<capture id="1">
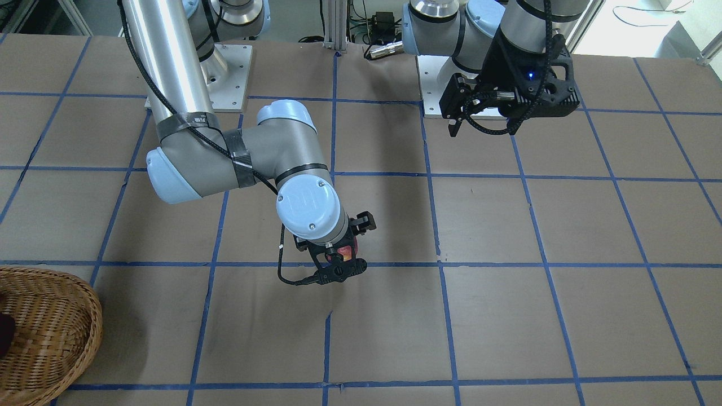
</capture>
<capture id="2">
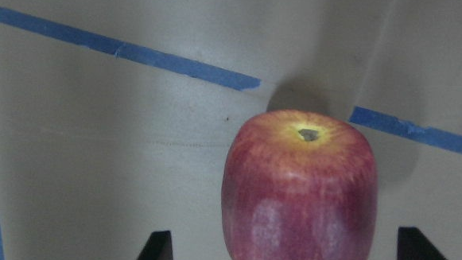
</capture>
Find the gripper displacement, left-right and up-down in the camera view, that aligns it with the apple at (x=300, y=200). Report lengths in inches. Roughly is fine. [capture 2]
0 to the right and 1 up
